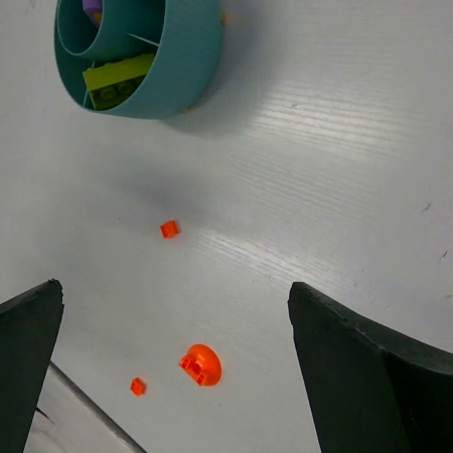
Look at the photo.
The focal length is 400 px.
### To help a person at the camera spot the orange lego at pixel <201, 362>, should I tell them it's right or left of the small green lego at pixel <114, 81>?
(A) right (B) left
A

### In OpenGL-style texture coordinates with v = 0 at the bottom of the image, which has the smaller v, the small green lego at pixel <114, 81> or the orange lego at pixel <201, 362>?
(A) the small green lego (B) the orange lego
B

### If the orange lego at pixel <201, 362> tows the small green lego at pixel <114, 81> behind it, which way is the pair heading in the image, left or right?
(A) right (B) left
A

